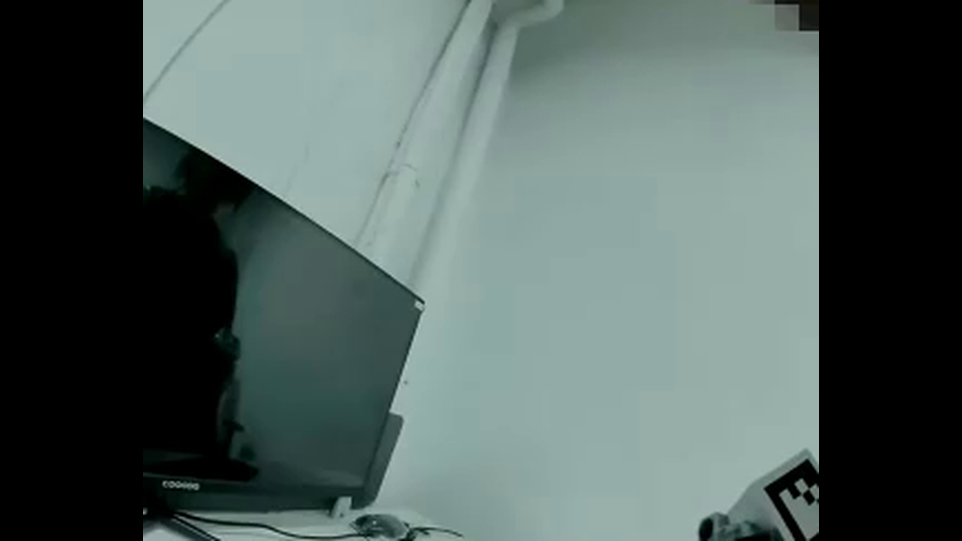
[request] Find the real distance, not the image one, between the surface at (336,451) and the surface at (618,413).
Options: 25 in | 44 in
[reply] 25 in
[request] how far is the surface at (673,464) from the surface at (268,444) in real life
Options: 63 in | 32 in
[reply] 32 in
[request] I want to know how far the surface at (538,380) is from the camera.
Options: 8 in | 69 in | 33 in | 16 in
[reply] 33 in
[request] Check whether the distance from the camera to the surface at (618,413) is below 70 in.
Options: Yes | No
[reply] Yes
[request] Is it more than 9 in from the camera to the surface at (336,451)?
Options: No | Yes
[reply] Yes
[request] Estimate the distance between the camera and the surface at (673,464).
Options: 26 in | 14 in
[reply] 26 in
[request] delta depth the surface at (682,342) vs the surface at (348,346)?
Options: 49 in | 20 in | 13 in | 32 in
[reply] 13 in
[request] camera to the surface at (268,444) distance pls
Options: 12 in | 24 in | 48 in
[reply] 12 in
